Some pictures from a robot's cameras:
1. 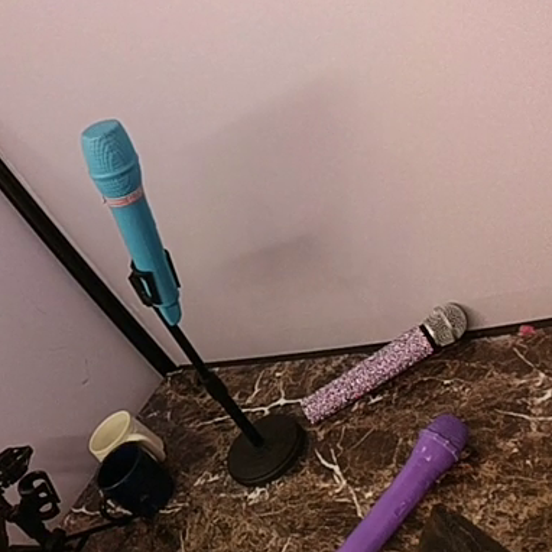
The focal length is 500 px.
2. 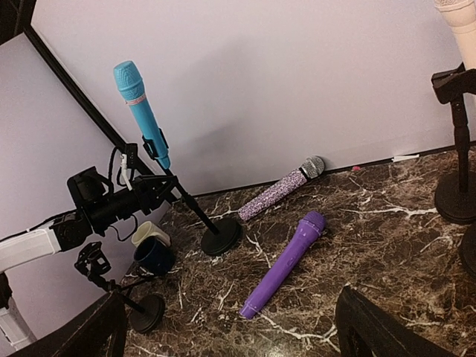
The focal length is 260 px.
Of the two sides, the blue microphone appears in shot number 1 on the left.
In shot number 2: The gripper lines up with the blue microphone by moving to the left.
